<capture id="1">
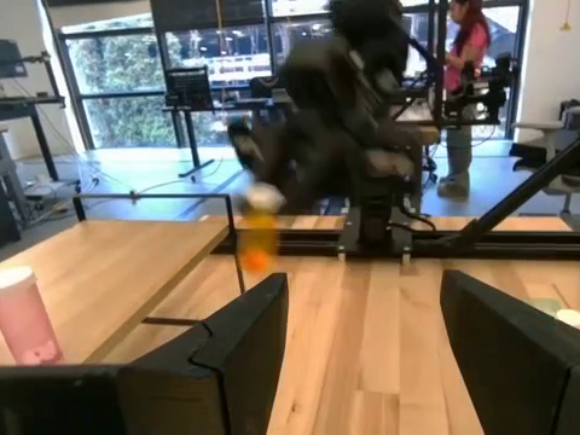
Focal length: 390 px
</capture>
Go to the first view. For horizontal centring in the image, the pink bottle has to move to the right.
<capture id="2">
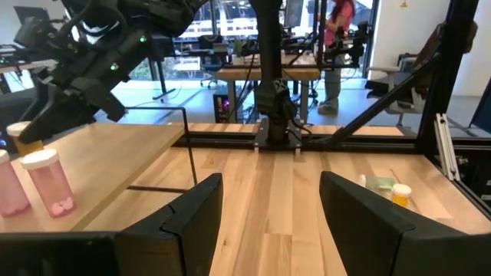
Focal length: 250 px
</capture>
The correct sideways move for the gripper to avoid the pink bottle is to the right.
